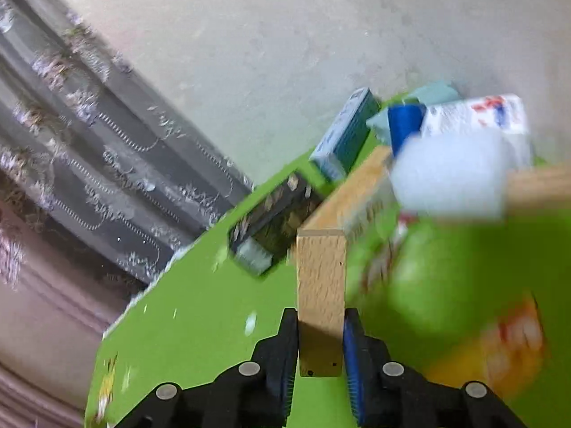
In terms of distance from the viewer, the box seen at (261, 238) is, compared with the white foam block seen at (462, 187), farther.
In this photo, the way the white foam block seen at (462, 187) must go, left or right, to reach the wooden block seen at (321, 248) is left.
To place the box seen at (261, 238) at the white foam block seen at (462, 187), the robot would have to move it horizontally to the right in the image.
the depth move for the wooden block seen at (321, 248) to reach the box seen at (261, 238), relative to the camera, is farther
